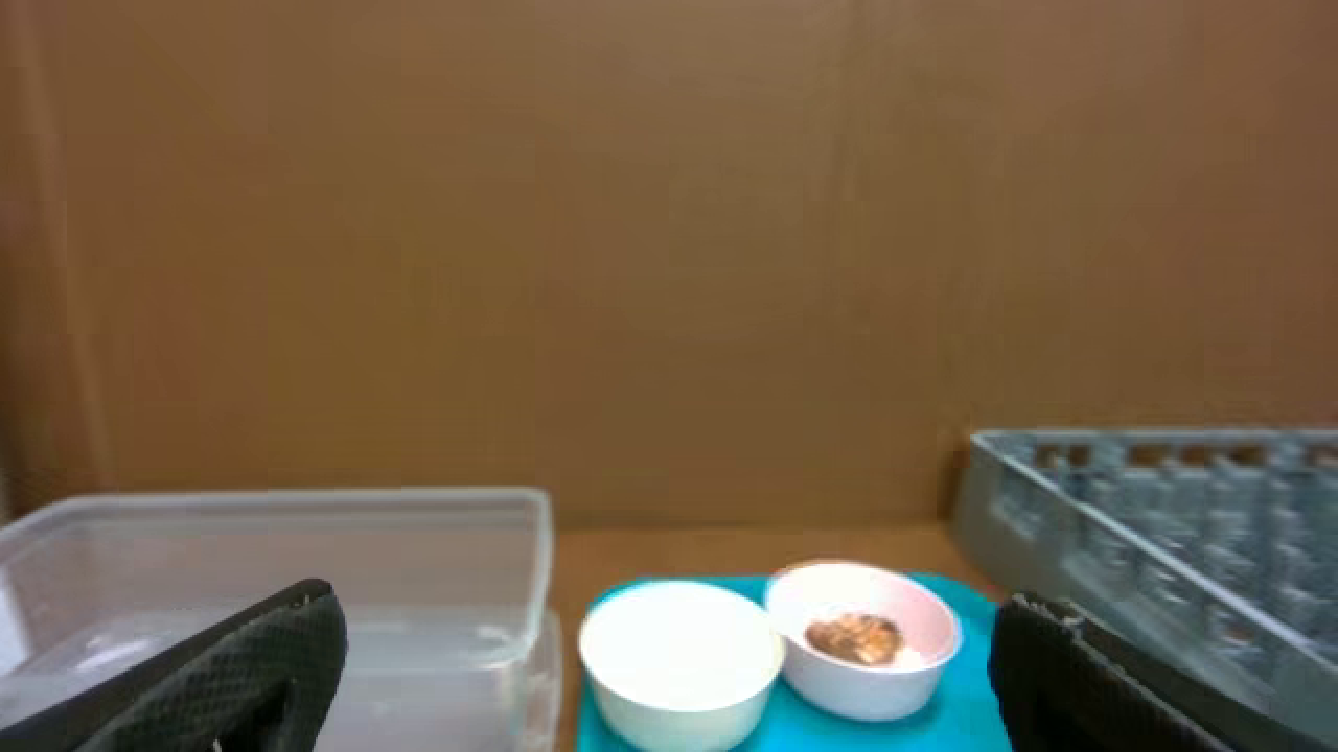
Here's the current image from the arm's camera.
### Test: the small white bowl at column 820, row 592 width greater than 20 cm? (Y/N)
N

### The small white bowl at column 820, row 592 is how far from the camera (centimeters)?
~48.2 cm

